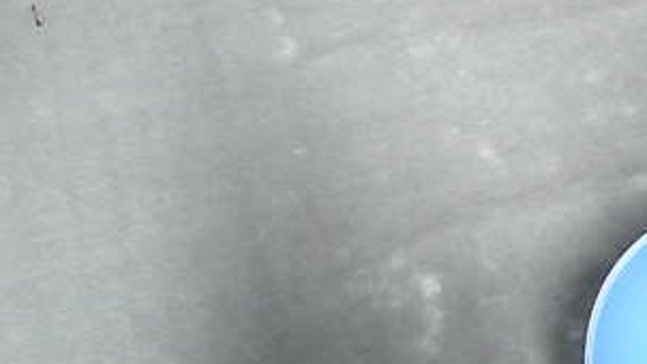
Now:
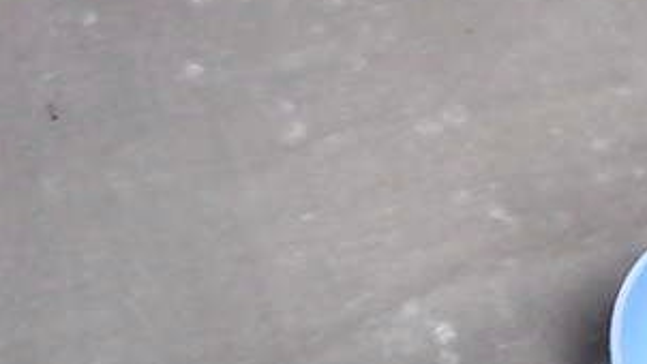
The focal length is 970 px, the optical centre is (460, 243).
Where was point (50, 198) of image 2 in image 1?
[41, 120]
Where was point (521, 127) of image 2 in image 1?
[515, 52]
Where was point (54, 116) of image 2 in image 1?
[39, 22]
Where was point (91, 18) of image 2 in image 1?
out of view
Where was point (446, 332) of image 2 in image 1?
[432, 286]
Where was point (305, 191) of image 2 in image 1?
[296, 121]
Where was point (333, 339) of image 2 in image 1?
[323, 289]
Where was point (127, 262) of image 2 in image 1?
[122, 197]
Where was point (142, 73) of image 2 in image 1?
out of view
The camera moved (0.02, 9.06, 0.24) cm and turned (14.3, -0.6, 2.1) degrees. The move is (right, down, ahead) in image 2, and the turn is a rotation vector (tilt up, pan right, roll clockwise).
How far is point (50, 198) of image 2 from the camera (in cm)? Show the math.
In image 1: (41, 120)
Lens distortion: small
Corrected for the turn = (41, 120) rotated by (-14.3, 0.6, -2.1) degrees = (53, 379)
Parallax in y = 379 - 198 = 181 px
Pixels from centre = 379 - 243 = 136 px
Depth = (focal length * move down - pixels from centre * move ahead) / parallax = (970 * 9.06 - 136 * 0.24) / 181 = (8788.2 - 32.64) / 181 = 8755.56 / 181 = 48.4 cm
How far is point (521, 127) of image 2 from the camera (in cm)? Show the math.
In image 1: (515, 52)
Lens distortion: small
Corrected for the turn = (515, 52) rotated by (-14.3, 0.6, -2.1) degrees = (522, 294)
Parallax in y = 294 - 127 = 167 px
Pixels from centre = 294 - 243 = 51 px
Depth = (focal length * move down - pixels from centre * move ahead) / parallax = (970 * 9.06 - 51 * 0.24) / 167 = (8788.2 - 12.24) / 167 = 8775.96 / 167 = 52.6 cm
